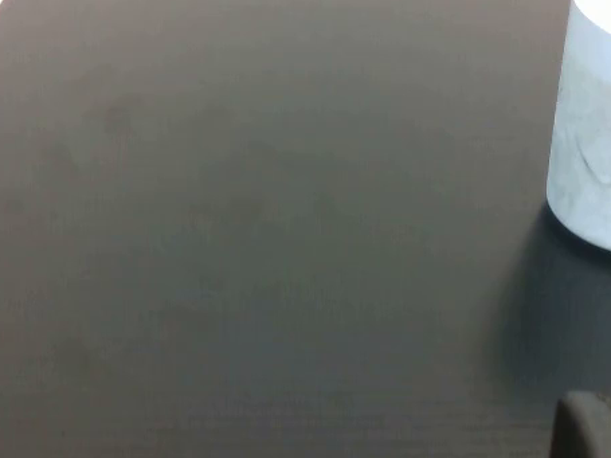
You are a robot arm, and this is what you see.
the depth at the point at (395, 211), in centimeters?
Around 33 cm.
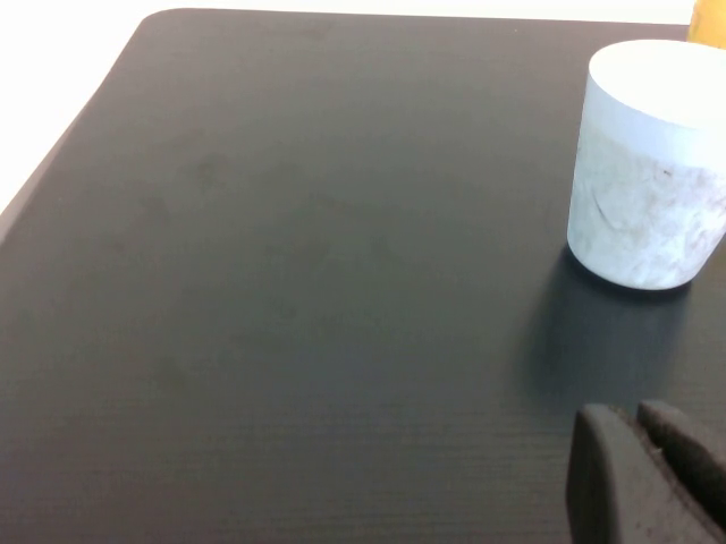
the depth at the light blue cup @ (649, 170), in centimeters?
Around 27 cm.
